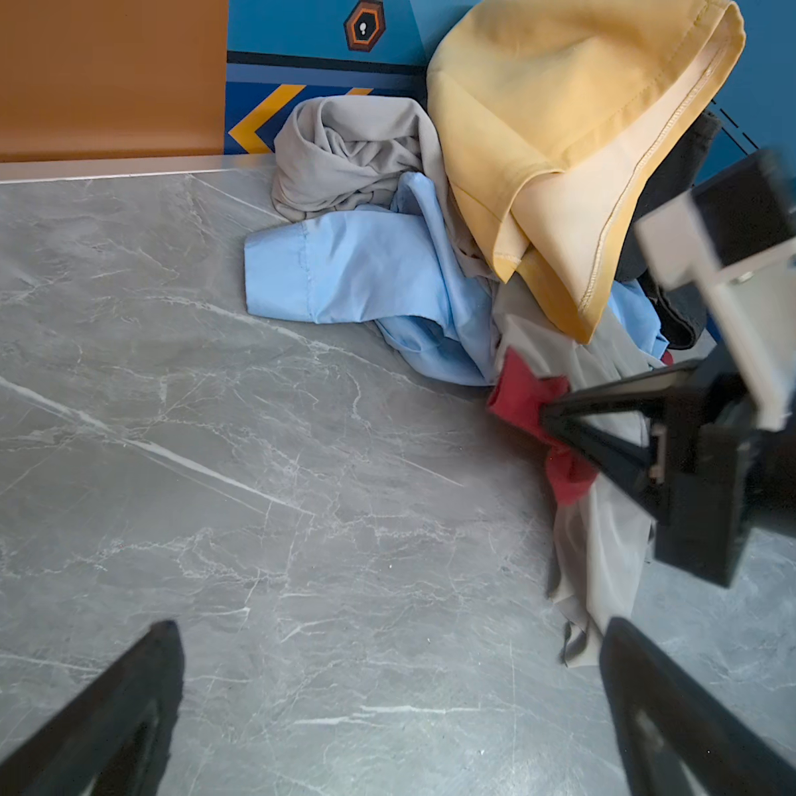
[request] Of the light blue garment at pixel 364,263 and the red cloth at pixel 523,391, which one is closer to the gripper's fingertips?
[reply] the red cloth
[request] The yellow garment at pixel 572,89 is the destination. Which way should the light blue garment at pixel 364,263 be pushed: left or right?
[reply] right
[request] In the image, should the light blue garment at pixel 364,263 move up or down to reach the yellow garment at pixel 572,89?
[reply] up
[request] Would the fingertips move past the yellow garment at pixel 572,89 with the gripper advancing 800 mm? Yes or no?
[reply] yes
